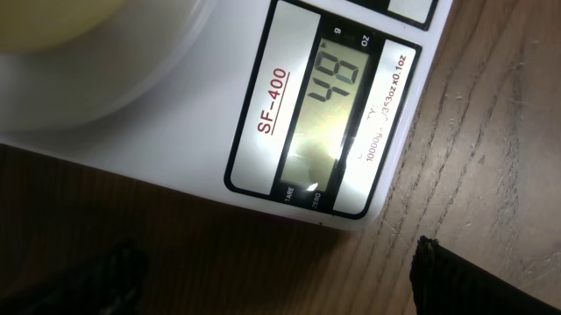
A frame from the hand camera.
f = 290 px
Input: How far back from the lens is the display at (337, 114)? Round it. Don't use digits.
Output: ten centimetres
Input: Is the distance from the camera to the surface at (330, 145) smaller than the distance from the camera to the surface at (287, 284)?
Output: yes
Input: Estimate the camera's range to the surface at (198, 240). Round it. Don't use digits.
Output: thirteen centimetres
